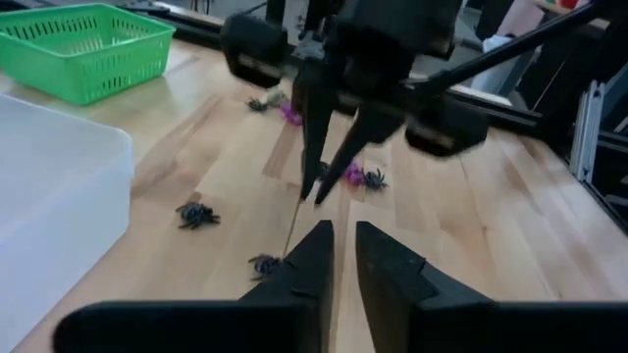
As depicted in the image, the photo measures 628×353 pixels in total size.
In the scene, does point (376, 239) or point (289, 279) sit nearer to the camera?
point (289, 279)

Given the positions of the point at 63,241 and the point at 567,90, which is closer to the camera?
the point at 63,241

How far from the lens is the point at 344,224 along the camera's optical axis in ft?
0.883

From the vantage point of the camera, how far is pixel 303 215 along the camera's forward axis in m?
0.266

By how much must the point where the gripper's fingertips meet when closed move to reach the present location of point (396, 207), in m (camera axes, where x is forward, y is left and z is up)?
(0.193, -0.066, -0.008)

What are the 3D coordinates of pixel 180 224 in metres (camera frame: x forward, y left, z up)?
(0.231, 0.100, -0.033)

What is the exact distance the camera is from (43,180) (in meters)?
0.232

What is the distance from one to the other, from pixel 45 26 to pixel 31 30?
0.64 inches

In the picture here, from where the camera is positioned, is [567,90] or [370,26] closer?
[370,26]

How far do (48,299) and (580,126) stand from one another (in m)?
0.620

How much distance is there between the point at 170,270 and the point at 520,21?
12.789 ft

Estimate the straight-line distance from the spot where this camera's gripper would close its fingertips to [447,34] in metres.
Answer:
0.125

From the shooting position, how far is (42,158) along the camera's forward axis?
0.726 ft

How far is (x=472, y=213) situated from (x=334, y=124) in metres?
0.191

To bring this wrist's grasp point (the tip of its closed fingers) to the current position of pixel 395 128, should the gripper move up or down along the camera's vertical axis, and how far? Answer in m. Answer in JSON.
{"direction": "up", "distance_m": 0.053}

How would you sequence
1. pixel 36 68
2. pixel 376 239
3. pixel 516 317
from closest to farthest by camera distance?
1. pixel 516 317
2. pixel 376 239
3. pixel 36 68

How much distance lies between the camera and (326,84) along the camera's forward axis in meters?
0.207

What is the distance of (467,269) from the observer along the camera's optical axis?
0.260 meters

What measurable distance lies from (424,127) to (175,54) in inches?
15.58

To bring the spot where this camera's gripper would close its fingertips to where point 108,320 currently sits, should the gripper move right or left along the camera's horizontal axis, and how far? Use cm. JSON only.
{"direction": "left", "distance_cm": 3.3}

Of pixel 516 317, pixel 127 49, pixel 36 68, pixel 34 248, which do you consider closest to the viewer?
pixel 516 317

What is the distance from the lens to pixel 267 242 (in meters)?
0.236

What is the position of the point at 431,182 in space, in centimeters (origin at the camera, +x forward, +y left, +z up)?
(34.8, -12.6, -0.4)

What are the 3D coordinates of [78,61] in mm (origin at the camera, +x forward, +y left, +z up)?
(280, 212, 105)

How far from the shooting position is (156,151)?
0.287 meters

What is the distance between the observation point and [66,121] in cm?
19.4

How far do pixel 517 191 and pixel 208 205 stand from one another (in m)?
0.349
